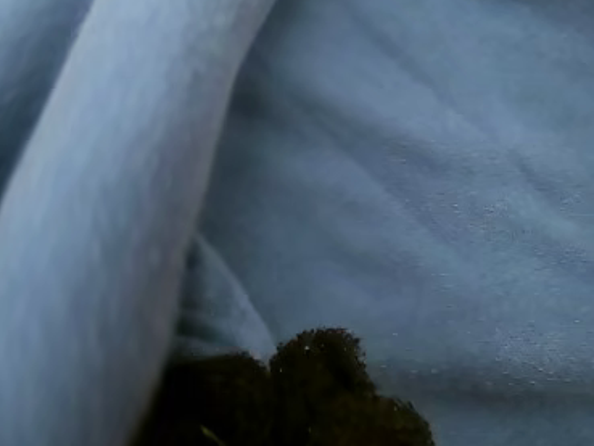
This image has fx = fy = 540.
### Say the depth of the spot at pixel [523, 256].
0.119 m.

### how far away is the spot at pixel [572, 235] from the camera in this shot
0.120 m.

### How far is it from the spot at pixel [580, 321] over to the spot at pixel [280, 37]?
0.086 m.

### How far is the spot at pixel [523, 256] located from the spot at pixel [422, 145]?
0.030 m.

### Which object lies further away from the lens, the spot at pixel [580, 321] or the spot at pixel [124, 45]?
The spot at pixel [580, 321].

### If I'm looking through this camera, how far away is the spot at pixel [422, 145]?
0.121 m.

